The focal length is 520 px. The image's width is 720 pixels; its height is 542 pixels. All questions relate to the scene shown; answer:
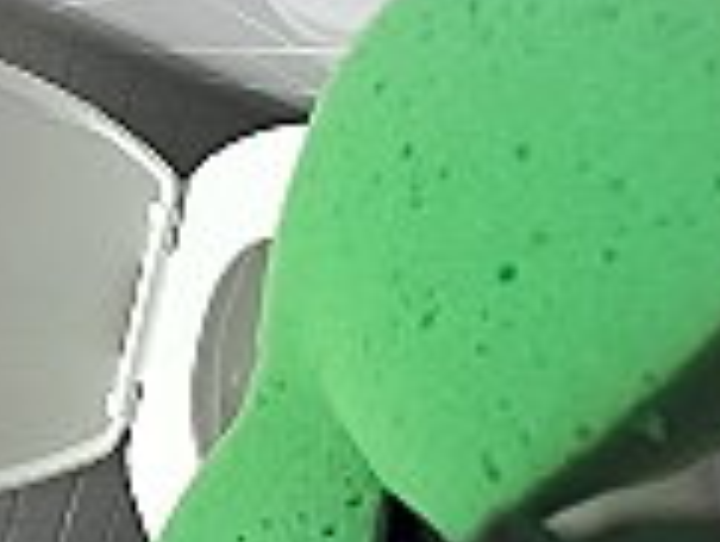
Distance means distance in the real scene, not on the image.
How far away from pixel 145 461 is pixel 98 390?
8.5 cm

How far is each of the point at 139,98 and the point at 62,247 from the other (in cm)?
38.5

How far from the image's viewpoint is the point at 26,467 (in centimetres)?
45.0

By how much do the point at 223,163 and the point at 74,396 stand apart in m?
0.258

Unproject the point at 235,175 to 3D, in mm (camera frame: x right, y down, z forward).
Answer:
(-105, -80, 433)

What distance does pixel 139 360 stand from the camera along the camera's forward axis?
48.3cm

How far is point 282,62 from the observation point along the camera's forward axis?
375 millimetres

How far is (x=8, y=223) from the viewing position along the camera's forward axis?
1.435 feet

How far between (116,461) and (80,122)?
0.613 meters

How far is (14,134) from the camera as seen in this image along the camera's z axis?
1.401 feet

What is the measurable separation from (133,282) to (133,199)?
0.079 meters

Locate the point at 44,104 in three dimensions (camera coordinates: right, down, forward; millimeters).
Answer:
(-267, -141, 430)

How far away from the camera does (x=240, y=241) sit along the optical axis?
16.80 inches

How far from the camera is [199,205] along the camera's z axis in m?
0.466

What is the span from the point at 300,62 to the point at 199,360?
269 millimetres

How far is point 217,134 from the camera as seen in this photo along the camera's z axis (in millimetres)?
848

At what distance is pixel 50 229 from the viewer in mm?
454

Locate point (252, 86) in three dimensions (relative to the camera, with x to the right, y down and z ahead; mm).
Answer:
(-107, -184, 515)
